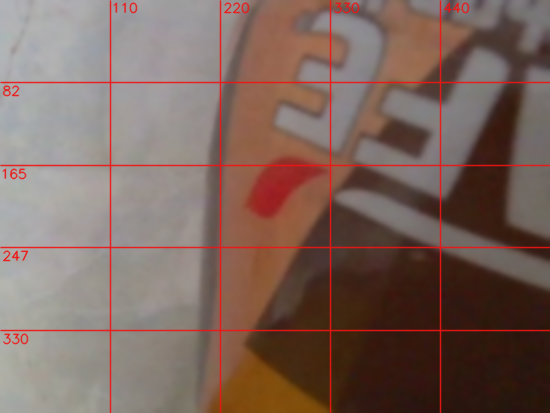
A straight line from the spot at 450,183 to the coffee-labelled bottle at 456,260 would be 0.7 centimetres long.
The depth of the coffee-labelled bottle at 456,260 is 5.3 centimetres.
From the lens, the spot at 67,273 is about 10.3 centimetres away.
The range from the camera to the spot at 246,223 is 6.6 centimetres.
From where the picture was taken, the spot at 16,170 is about 10.4 centimetres away.
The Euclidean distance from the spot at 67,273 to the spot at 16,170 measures 2.1 centimetres.
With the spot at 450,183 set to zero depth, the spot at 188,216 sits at 4.6 centimetres.
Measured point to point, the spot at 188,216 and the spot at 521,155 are 6.0 centimetres apart.
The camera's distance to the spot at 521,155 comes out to 5.1 centimetres.
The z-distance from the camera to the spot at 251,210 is 6.5 centimetres.
